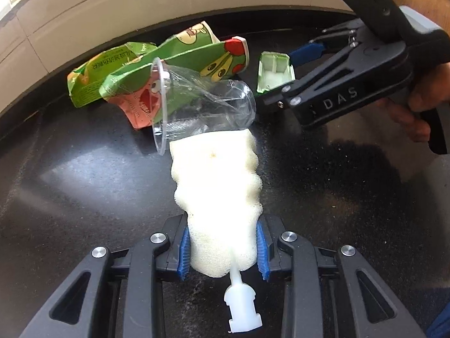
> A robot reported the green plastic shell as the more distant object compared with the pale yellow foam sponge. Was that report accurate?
Yes.
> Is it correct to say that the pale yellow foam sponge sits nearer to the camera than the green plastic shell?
Yes.
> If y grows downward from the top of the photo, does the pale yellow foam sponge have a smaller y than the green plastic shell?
No.
